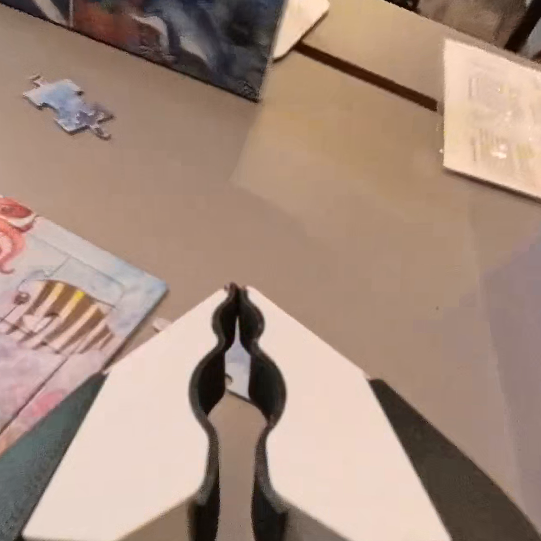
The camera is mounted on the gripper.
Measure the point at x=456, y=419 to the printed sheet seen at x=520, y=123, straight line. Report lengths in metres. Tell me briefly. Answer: About 0.306 m, straight-line.
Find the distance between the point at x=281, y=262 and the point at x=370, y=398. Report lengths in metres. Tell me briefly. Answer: Best guess: 0.171 m.
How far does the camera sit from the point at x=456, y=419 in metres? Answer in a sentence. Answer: I'd say 0.216 m.
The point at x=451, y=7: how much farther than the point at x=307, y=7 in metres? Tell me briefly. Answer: Around 2.218 m deeper.
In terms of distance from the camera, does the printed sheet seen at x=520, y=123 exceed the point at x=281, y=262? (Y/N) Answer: Y.
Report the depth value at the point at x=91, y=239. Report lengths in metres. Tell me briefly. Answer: Looks like 0.236 m.
